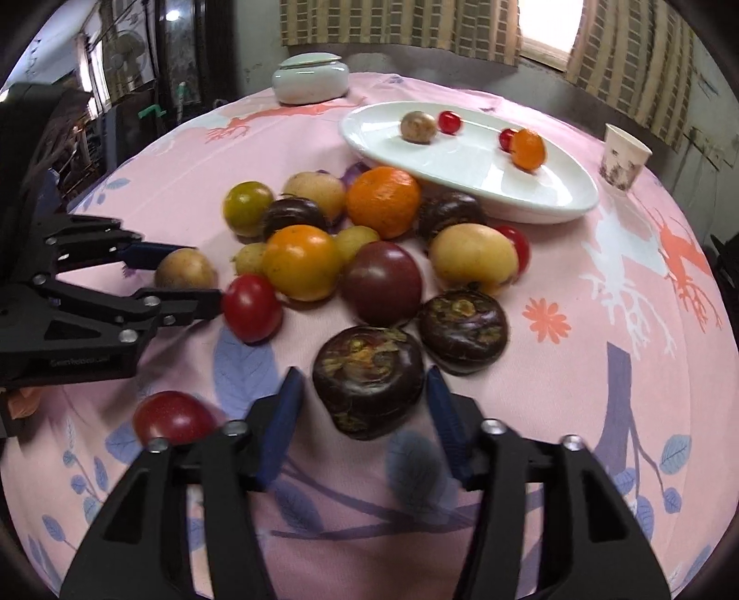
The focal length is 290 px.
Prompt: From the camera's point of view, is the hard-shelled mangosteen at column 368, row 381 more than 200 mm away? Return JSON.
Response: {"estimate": false}

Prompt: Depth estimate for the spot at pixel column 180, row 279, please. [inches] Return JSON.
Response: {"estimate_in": 5.2}

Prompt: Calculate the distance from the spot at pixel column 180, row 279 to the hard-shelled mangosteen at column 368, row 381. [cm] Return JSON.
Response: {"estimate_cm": 11.5}

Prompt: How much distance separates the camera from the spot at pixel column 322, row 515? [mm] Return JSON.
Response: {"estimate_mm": 88}

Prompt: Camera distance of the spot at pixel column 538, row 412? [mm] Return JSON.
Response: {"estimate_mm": 112}

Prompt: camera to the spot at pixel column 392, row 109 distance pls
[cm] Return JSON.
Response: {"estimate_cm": 28.3}

